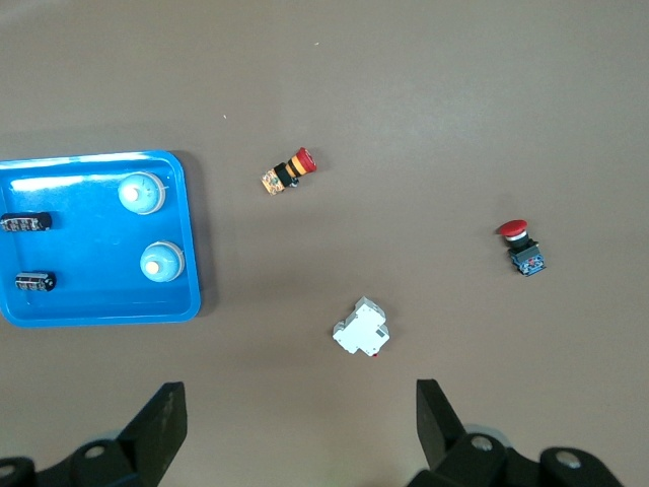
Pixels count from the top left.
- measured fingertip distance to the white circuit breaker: 43.7 centimeters
